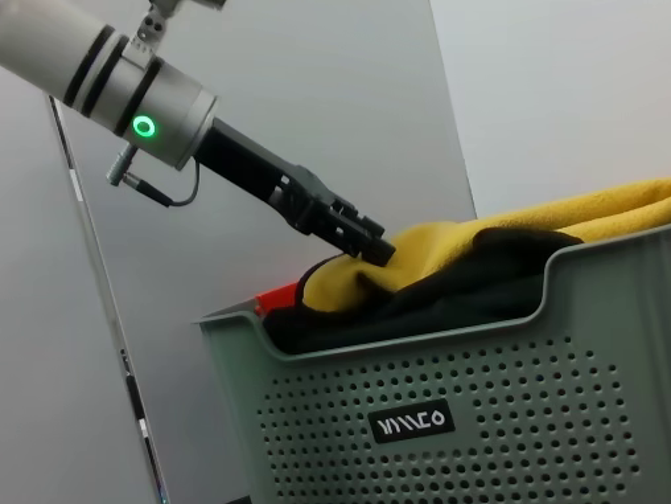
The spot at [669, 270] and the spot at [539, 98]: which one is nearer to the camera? spot at [669, 270]
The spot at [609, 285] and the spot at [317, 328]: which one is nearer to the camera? spot at [609, 285]
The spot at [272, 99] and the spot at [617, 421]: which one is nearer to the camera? spot at [617, 421]
